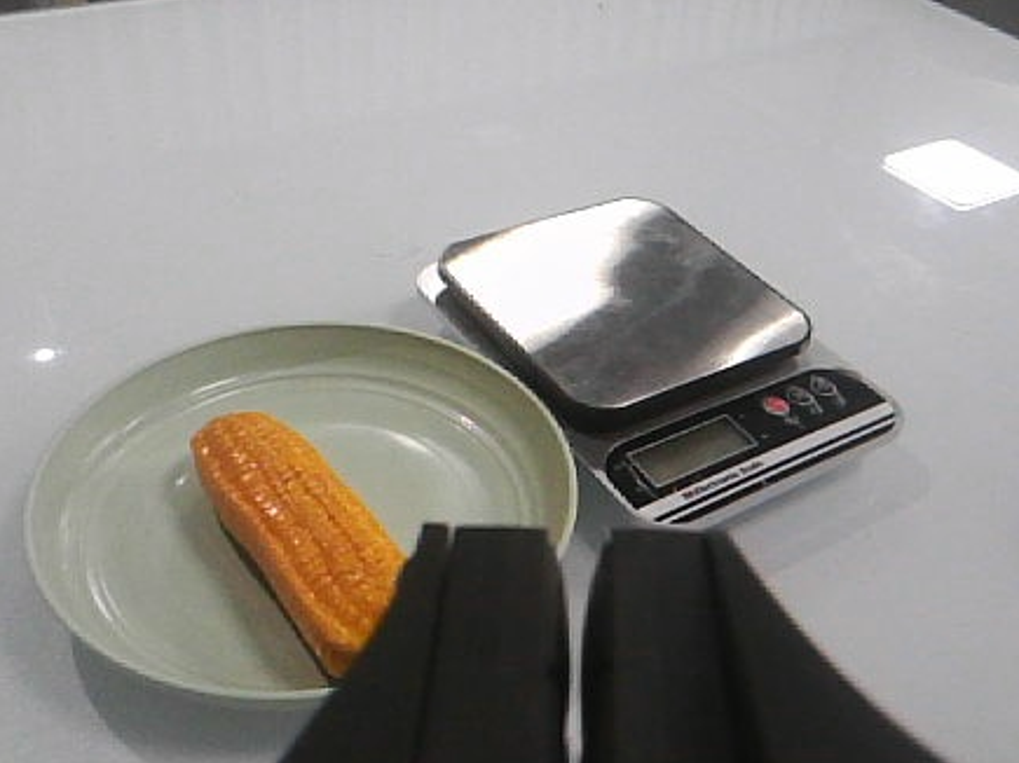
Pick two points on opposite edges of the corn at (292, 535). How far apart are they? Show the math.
Physical size ≈ 4.0 cm
Edges: (255, 562), (355, 492)
Size in the image = sqrt((355 - 255)^2 + (562 - 492)^2) = 122 px
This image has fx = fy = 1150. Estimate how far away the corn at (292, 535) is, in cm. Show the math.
Distance = focal length * physical size / size in the image = 1150 * 4.0 / 122 = 37.7 cm
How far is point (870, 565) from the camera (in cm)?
46.3
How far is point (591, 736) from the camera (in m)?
0.087
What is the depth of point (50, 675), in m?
0.385
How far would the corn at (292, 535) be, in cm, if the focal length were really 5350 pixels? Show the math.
Distance = focal length * physical size / size in the image = 5350 * 4.0 / 122 = 175.4 cm
